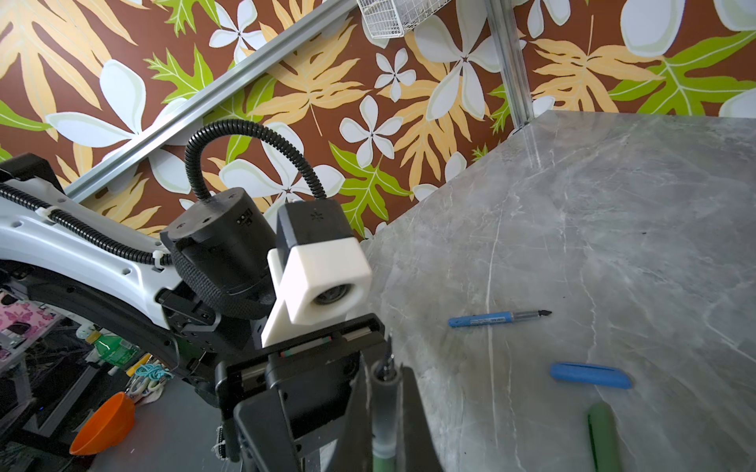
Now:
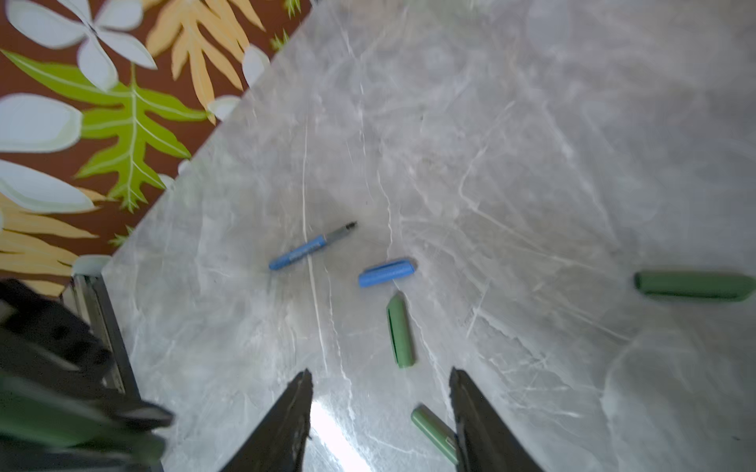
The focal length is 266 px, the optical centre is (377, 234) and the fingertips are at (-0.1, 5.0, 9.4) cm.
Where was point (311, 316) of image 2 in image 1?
[485, 384]
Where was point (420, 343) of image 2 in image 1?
out of view
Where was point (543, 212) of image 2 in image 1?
out of view
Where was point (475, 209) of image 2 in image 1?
[734, 347]
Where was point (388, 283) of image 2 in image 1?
[588, 387]
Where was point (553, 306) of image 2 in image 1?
out of view
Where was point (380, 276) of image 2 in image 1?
[581, 375]
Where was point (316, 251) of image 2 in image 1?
[498, 324]
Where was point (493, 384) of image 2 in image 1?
out of view
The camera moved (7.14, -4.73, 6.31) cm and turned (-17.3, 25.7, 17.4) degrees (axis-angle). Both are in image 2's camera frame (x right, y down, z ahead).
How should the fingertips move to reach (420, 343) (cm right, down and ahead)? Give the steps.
Match in image 1: out of view, so can't triangulate
Depth by eye ≈ 23.8 cm
Right of the camera ≈ 3.9 cm
Down from the camera ≈ 9.1 cm
Offset = (right, down, depth) − fingertips = (3.9, 9.1, 23.8) − (-0.1, 5.0, 9.4) = (4.0, 4.1, 14.4) cm
Between the fingers? no
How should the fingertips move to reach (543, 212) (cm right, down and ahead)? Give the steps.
Match in image 1: out of view, so can't triangulate
Depth by eye ≈ 24.0 cm
Right of the camera = (x − centre x) × depth ÷ focal length = (543 − 377) × 24.0 ÷ 266 = 15.0 cm
Down from the camera = (y − centre y) × depth ÷ focal length = (212 − 234) × 24.0 ÷ 266 = -2.0 cm
Offset = (right, down, depth) − fingertips = (15.0, -2.0, 24.0) − (-0.1, 5.0, 9.4) = (15.1, -7.0, 14.6) cm
Between the fingers? no
